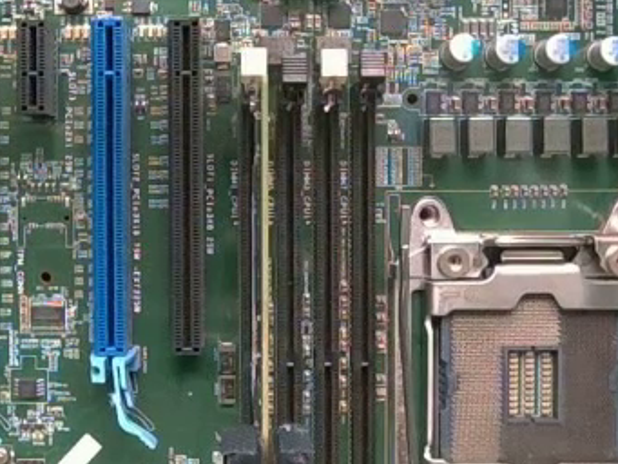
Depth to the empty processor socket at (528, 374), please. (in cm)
about 20.8 cm
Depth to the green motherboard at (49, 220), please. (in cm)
about 19.3 cm
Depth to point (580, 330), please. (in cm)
about 20.9 cm
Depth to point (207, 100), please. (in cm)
about 19.6 cm
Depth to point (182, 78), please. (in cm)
about 18.8 cm
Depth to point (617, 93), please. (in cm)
about 20.9 cm
